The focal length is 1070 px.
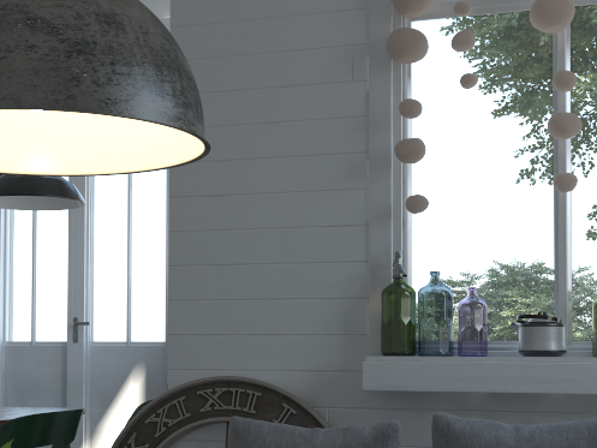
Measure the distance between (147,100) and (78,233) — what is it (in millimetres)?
5689

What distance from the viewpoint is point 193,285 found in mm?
4518

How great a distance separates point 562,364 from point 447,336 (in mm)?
7132

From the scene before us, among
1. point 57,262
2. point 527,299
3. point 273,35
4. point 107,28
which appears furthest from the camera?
point 57,262

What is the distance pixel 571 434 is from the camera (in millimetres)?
3676

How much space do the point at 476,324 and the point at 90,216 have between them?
746 cm

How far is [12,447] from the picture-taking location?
13.3ft

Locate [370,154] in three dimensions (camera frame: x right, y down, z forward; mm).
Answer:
(287, -278, 4396)

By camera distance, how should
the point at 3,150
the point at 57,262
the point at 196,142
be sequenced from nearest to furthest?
the point at 196,142 → the point at 3,150 → the point at 57,262

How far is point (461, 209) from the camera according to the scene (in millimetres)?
4366

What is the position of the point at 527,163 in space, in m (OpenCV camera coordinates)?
(0.89, -0.23, 4.33)

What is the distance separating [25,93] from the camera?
1.57 metres

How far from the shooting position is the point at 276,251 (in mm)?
4451

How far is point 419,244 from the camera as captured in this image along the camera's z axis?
439 centimetres

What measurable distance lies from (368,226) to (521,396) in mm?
901

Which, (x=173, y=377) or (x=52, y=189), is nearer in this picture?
(x=173, y=377)

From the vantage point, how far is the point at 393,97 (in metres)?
4.44

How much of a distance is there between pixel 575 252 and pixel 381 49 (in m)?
1.12

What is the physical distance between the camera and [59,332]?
7.24 meters

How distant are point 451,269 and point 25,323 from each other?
3.92m

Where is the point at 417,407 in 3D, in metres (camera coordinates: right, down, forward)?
(0.47, 0.73, 4.24)

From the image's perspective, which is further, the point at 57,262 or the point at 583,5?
the point at 57,262

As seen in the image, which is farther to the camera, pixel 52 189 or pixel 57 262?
pixel 57 262
